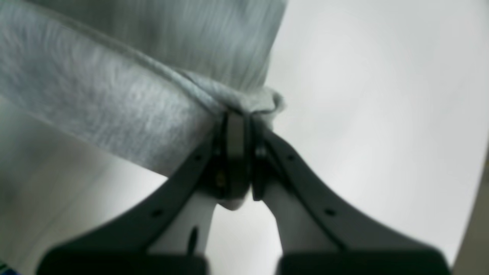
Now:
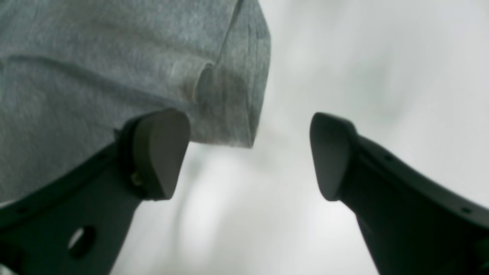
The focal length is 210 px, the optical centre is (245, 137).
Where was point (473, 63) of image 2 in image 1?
[376, 50]
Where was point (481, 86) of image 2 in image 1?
[379, 65]
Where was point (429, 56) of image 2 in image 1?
[352, 40]
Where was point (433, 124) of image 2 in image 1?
[350, 82]
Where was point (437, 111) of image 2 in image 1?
[353, 74]
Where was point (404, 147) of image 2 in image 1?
[332, 93]
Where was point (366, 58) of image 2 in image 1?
[315, 32]
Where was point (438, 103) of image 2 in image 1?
[354, 69]
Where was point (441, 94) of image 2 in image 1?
[356, 65]
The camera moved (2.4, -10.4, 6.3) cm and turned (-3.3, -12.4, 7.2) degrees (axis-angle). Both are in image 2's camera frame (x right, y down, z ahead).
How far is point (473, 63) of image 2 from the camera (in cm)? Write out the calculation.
Match in image 1: (376, 50)
Lens distortion: too large to triangulate
Depth by eye ≈ 19.1 cm
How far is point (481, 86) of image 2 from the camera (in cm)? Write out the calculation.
Match in image 1: (379, 65)
Lens distortion: too large to triangulate
Depth by eye ≈ 19.0 cm
